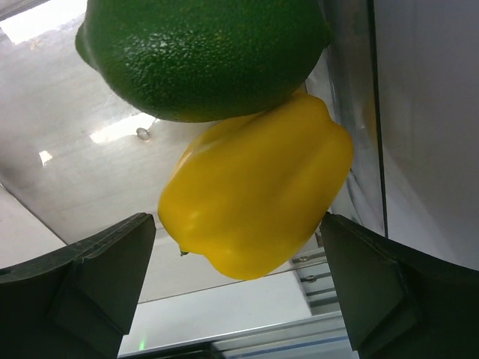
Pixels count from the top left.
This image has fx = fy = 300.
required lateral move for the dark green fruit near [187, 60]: left
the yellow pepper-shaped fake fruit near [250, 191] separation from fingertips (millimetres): 41
